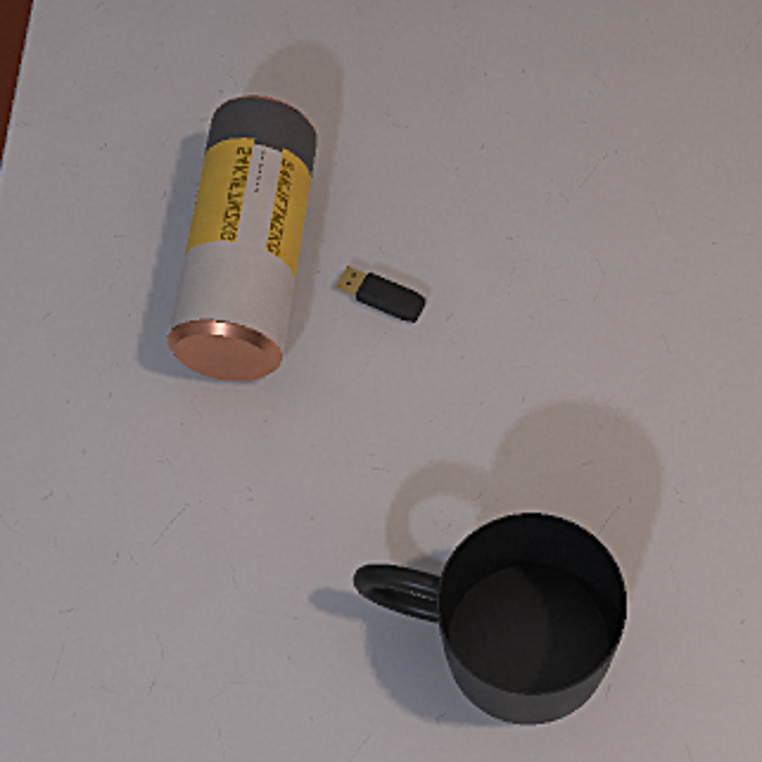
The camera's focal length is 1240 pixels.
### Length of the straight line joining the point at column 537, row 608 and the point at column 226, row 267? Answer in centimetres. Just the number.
20.9

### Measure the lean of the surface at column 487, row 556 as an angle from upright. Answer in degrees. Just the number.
2

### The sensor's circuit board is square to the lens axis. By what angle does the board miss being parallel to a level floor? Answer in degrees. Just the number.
28

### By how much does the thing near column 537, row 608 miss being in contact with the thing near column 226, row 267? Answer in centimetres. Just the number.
11.5

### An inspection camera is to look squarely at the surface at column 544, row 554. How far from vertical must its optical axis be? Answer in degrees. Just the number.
88

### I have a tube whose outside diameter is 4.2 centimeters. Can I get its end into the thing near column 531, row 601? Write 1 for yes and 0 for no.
1

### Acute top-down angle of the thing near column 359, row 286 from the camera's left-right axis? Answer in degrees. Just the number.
28

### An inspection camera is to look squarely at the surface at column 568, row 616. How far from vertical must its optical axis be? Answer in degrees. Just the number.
0

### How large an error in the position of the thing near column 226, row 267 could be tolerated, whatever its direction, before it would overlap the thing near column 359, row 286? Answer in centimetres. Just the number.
2.1

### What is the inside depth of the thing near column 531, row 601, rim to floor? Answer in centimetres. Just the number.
5.8

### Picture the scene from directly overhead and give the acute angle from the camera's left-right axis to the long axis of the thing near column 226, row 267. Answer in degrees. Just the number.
83

